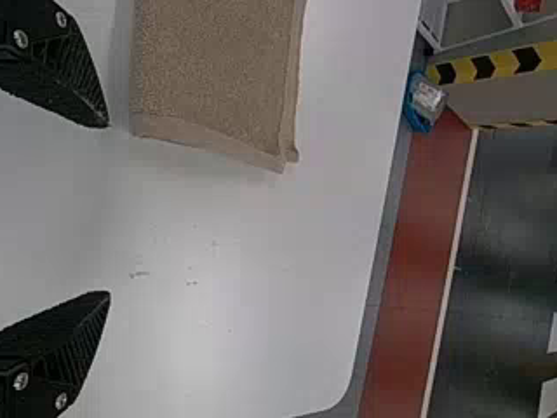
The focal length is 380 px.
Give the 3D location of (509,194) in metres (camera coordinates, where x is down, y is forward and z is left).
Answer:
(-0.134, 3.552, -2.080)

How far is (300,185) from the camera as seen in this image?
0.394 m

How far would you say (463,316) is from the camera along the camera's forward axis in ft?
9.944

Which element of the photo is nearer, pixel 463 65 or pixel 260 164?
pixel 260 164

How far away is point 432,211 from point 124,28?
2.475 metres

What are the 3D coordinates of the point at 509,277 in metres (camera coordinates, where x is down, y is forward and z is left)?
(0.664, 3.780, -2.213)

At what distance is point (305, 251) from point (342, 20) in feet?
0.844

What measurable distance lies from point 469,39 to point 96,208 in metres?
2.336

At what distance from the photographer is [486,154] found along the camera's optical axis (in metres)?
3.061

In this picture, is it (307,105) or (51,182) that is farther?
(307,105)

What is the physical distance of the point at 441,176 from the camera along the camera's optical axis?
98.93 inches

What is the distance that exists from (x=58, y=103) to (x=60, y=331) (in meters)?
0.095

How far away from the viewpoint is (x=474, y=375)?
3.317 meters

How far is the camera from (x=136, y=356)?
0.283m

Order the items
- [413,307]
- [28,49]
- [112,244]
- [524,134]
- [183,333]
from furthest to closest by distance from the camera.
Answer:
[524,134] → [413,307] → [183,333] → [112,244] → [28,49]

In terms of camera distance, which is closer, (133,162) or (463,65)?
(133,162)

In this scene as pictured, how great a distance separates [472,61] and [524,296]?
3236 millimetres

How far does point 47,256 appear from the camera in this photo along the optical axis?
0.766ft

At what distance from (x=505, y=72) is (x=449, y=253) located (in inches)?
49.30

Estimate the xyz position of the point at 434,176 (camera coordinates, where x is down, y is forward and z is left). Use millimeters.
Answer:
(-203, 2445, -975)

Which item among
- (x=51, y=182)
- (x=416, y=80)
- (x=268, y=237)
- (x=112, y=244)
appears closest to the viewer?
(x=51, y=182)

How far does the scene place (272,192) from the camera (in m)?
0.367

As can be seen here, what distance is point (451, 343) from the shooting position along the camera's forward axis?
9.536 ft
